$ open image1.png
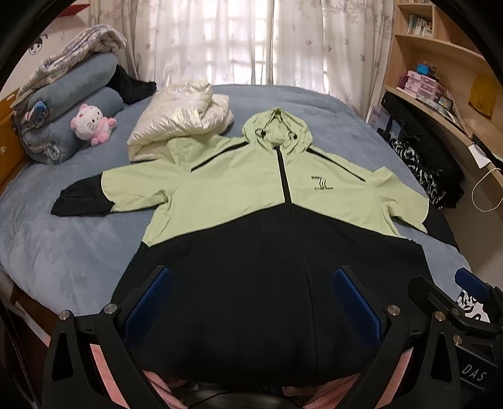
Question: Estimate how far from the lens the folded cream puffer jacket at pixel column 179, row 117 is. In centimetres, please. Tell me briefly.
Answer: Looks like 44.0 cm.

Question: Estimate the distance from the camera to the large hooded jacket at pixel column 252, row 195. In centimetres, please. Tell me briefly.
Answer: Somewhere near 41.0 cm.

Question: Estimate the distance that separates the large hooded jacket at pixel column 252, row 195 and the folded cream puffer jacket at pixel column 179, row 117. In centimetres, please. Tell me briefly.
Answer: It comes to 28.9 cm.

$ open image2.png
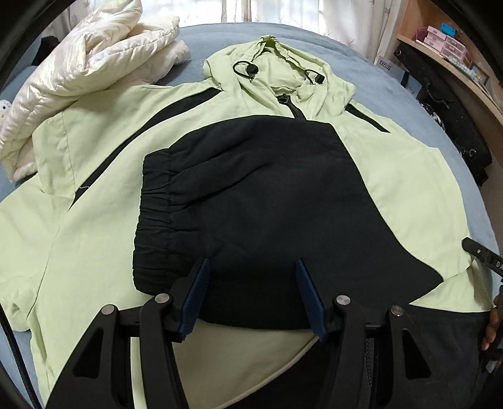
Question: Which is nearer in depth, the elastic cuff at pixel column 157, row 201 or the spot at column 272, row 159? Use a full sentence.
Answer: It looks like the elastic cuff at pixel column 157, row 201 is nearer.

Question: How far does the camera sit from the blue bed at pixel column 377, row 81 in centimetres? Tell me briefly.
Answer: The depth is 36.0 cm.

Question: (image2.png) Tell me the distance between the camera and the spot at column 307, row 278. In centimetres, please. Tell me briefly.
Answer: Roughly 9.3 cm.

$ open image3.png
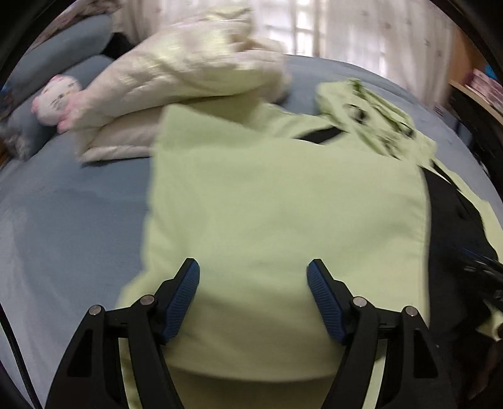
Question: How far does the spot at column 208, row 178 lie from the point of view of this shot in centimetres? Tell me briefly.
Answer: Depth: 14.8 cm.

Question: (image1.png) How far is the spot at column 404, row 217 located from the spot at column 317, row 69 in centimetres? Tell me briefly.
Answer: Roughly 127.9 cm.

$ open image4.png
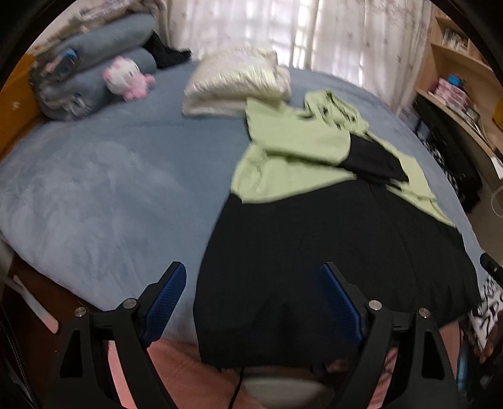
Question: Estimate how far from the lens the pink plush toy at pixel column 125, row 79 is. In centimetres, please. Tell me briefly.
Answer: Roughly 47.1 cm from the viewpoint.

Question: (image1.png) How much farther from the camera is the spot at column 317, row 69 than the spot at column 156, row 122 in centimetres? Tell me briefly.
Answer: 63.1 cm, approximately.

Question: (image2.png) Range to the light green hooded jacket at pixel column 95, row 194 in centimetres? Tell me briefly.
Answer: Roughly 11.5 cm.

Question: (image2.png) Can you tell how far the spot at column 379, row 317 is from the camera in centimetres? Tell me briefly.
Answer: About 6.2 cm from the camera.

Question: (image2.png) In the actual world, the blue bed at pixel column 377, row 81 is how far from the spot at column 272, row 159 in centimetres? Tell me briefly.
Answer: They're about 51.3 cm apart.

